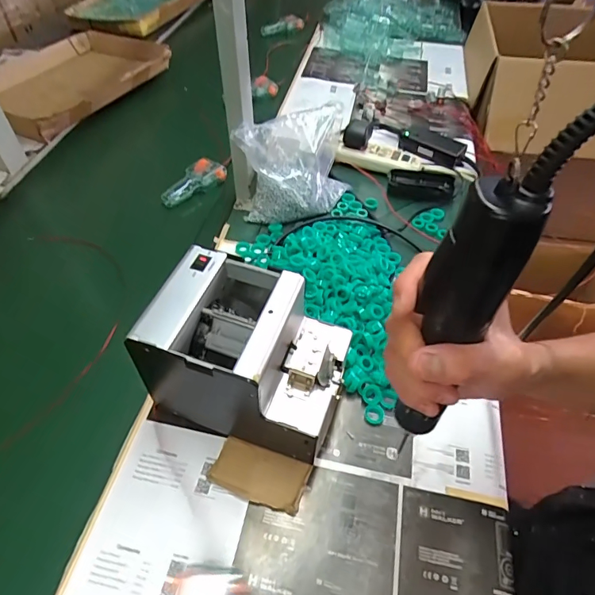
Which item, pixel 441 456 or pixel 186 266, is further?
pixel 441 456

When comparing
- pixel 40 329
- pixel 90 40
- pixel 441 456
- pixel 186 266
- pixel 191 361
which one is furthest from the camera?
pixel 90 40

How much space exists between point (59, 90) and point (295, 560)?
99.1 centimetres

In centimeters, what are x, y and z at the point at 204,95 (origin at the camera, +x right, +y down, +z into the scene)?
(-18.6, -40.3, 88.7)

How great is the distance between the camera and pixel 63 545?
0.778 metres

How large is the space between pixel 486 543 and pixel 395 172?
1.829 ft

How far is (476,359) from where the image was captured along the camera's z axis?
0.248m

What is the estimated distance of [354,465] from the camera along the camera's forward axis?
0.469 meters

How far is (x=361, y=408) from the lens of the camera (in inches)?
20.14

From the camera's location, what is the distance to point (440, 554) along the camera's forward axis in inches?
16.47

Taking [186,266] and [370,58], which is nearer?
[186,266]

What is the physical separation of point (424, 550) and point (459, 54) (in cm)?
117.7

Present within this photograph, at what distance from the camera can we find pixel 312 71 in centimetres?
106.9

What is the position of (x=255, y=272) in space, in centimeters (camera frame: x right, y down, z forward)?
(-4.2, -2.5, 44.2)

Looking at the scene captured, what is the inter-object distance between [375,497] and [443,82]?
0.930 m

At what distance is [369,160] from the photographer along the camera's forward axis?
0.773 meters

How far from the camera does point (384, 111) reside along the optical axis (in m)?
0.908

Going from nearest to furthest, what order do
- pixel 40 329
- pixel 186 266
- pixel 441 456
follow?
1. pixel 186 266
2. pixel 441 456
3. pixel 40 329

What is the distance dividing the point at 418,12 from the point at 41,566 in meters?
1.462

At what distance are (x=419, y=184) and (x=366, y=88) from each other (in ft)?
1.085

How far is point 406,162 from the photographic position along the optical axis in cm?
77.4

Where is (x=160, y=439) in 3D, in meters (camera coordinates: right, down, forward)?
(-0.146, 0.152, 0.474)

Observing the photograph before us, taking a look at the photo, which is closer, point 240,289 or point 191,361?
point 191,361
